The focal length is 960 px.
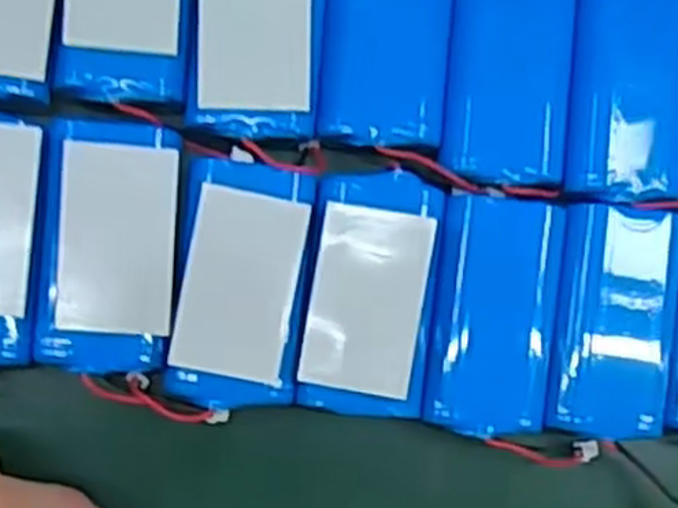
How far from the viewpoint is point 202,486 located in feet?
0.913

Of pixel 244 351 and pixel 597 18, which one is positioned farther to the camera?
pixel 597 18

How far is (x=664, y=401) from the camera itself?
0.289 m

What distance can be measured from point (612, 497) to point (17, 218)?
19.6 centimetres

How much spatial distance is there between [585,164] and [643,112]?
24mm

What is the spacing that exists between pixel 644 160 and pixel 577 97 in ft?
0.088

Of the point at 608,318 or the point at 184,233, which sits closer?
the point at 184,233

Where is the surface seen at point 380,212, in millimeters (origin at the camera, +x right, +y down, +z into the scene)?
(11, -11, 272)

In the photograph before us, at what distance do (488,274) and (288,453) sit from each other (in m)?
0.079

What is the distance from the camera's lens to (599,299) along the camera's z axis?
0.954 feet

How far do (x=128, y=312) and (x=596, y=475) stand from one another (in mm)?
152

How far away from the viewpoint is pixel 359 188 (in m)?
0.276

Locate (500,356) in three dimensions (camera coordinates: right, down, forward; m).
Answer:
(0.047, 0.030, 0.283)

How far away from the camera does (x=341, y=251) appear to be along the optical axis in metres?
0.270

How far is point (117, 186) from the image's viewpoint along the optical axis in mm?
260

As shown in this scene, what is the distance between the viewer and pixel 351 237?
0.270 meters

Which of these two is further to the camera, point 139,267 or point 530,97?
point 530,97

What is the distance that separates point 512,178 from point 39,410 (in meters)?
0.154

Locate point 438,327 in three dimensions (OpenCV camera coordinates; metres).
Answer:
(0.029, 0.022, 0.280)

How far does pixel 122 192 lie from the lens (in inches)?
10.25

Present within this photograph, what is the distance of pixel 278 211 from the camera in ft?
0.881
